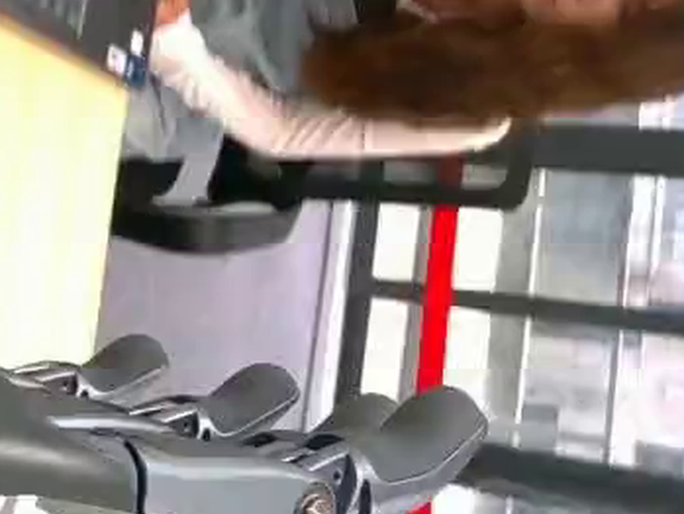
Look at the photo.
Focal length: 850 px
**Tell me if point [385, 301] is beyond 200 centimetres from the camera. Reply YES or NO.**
YES

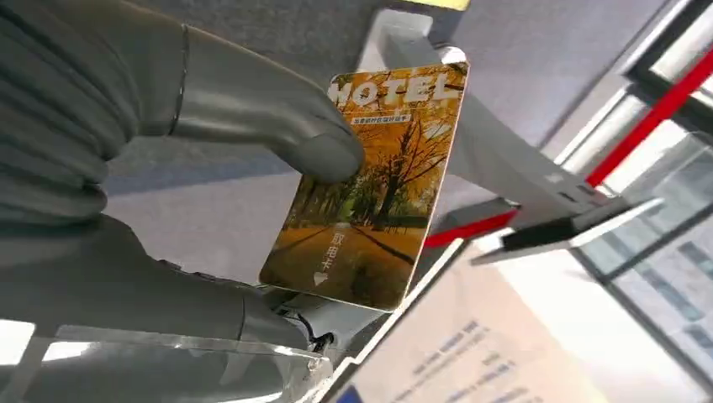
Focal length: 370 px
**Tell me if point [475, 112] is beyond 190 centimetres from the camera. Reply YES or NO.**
NO

